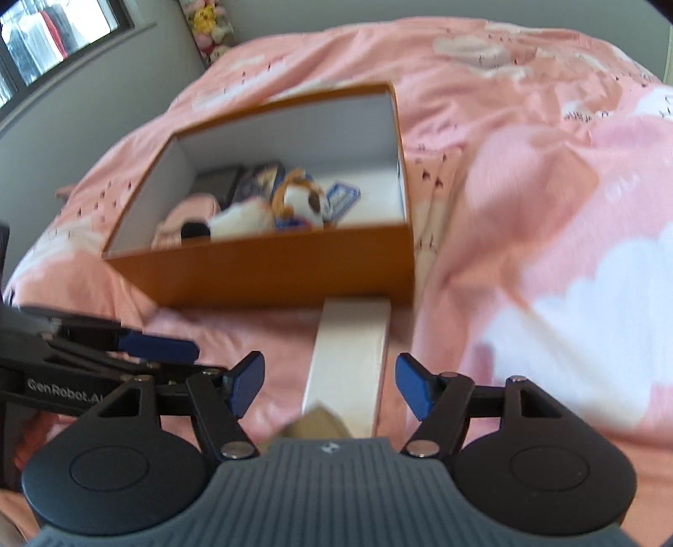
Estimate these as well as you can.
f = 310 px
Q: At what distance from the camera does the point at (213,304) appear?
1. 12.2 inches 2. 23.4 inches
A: 1
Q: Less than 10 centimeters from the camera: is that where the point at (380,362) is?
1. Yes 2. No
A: 2
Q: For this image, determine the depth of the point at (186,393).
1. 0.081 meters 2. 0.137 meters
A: 1
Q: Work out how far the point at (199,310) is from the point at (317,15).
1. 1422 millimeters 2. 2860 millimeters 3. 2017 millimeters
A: 3
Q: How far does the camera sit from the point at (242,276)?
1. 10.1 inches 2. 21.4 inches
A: 1
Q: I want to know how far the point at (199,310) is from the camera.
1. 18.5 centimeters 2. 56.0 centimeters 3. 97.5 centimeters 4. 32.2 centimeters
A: 4
